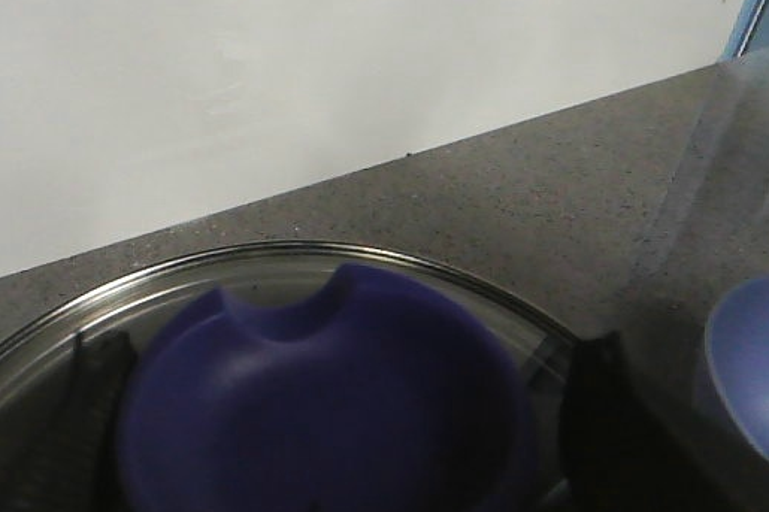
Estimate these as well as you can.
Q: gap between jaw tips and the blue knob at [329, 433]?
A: 0.013 meters
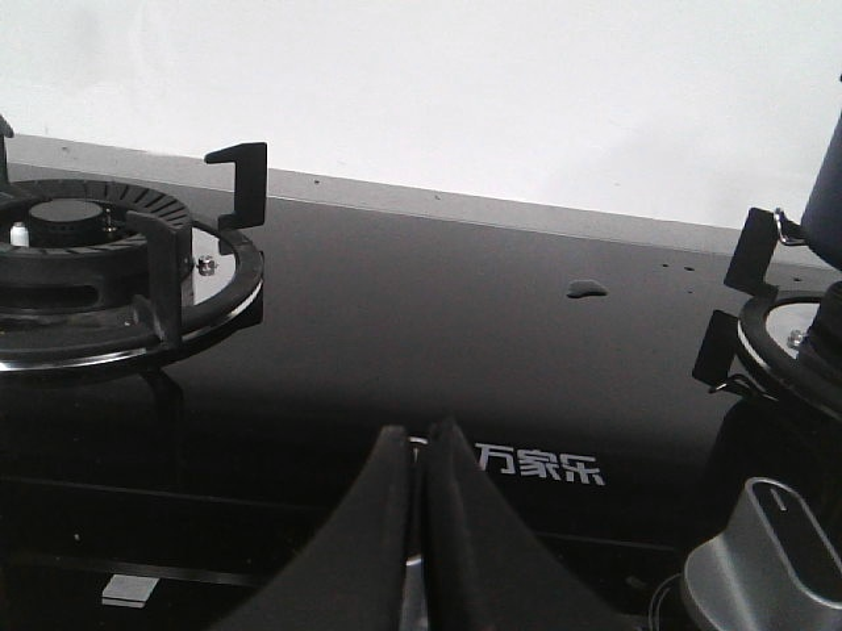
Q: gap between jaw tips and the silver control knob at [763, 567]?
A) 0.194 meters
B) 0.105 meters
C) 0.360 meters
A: B)
